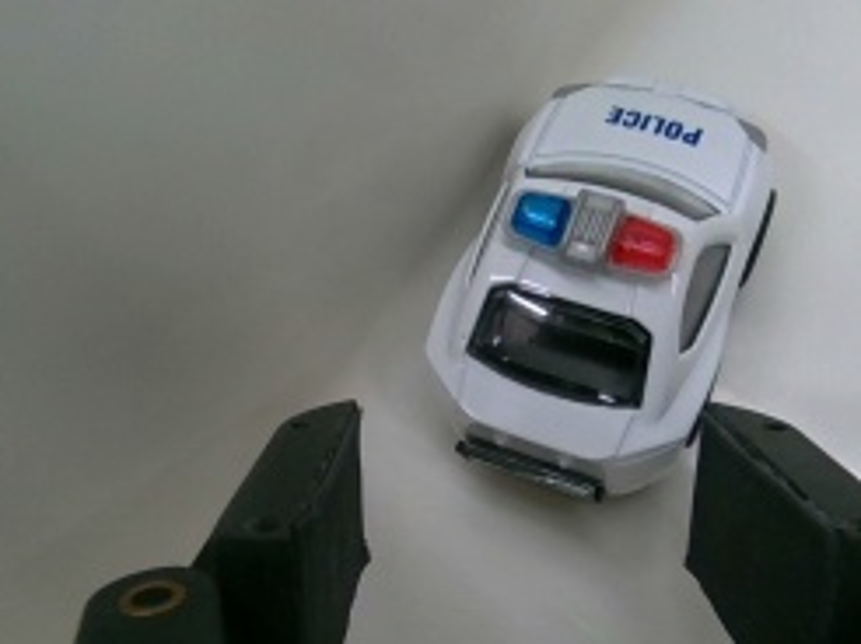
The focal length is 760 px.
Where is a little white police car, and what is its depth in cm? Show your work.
Position in the image: (603, 271)
Edges: (531, 476), (663, 89)
Size in the image = √((663 - 531)² + (476 - 89)²) = 409 px
Actual size ≈ 6.3 cm
Depth = focal length × actual size / size in the image = 760 × 6.3 / 409 = 11.7 cm
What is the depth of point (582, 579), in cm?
12.3
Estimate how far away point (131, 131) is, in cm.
7.4
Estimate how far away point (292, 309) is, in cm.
11.0
